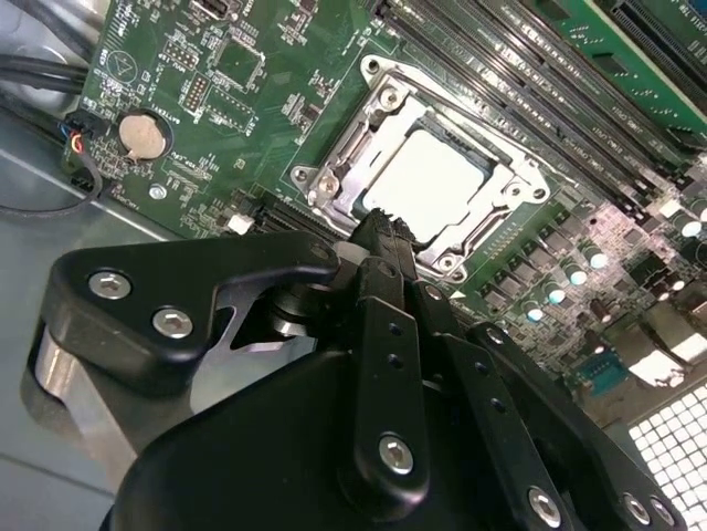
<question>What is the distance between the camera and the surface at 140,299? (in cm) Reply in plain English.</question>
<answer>Depth: 7.1 cm.</answer>
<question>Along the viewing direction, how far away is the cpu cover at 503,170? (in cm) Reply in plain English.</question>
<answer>Close to 18.8 cm.</answer>
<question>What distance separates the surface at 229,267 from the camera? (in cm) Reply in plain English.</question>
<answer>Close to 8.9 cm.</answer>
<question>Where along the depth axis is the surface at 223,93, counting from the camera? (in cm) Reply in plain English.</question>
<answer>18.2 cm, roughly.</answer>
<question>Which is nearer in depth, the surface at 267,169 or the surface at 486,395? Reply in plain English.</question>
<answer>The closer one is the surface at 486,395.</answer>
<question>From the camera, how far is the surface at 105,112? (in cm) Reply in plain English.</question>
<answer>Somewhere near 18.9 cm.</answer>
